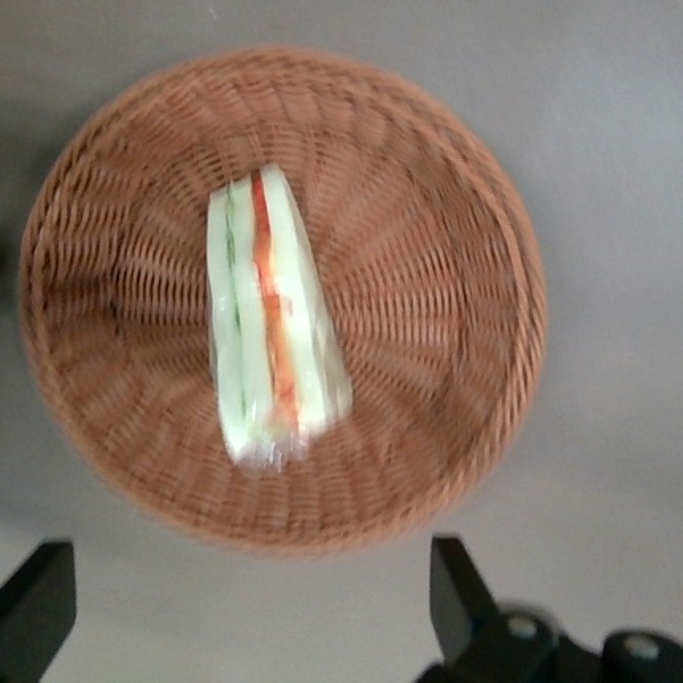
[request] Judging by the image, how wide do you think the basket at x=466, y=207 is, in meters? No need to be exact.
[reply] 0.28 m.
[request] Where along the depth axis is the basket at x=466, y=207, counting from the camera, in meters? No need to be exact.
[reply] 0.33 m.
